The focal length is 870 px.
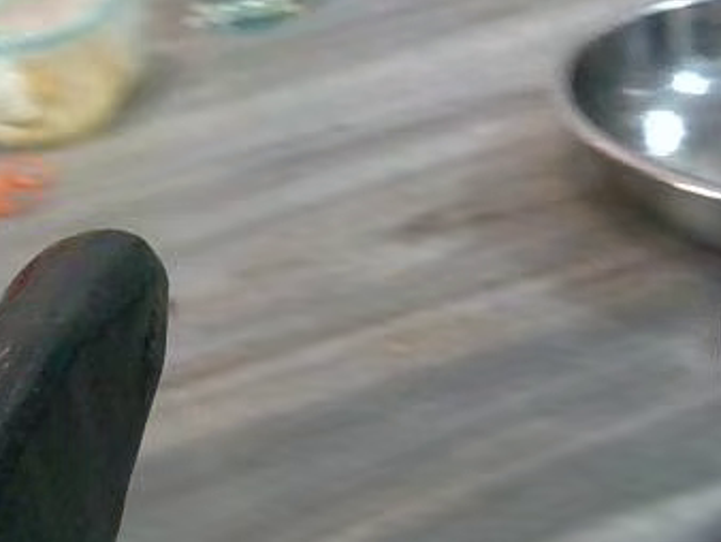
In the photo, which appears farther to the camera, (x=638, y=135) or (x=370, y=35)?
(x=370, y=35)

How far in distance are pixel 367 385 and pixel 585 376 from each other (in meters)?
0.047

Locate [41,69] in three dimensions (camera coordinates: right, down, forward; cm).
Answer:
(-11.5, -7.3, 31.5)

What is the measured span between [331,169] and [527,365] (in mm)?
117

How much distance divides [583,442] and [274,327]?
0.268 ft

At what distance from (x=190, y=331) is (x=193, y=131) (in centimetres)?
13.0

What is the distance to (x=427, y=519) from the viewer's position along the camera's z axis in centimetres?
16.1

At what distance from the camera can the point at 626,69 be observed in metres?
0.279

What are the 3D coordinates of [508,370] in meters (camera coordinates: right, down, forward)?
(0.033, 0.022, 0.192)

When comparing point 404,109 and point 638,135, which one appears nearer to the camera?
point 638,135

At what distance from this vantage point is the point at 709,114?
0.888 ft

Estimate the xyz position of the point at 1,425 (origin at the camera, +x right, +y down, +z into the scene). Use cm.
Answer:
(-2.6, 1.1, 6.5)

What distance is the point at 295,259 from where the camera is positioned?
0.793 feet

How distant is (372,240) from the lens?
0.804 feet

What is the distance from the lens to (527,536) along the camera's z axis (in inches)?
6.10

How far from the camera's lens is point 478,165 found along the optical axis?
273 millimetres

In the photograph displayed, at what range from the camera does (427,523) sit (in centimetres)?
16.0

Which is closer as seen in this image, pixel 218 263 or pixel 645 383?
pixel 645 383

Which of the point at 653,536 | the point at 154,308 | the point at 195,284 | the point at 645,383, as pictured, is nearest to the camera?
the point at 154,308

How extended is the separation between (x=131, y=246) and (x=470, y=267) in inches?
5.55

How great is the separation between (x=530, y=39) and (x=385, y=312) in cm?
19.4

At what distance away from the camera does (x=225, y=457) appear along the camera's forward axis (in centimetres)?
18.1

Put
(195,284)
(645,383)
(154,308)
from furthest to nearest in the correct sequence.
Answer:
1. (195,284)
2. (645,383)
3. (154,308)
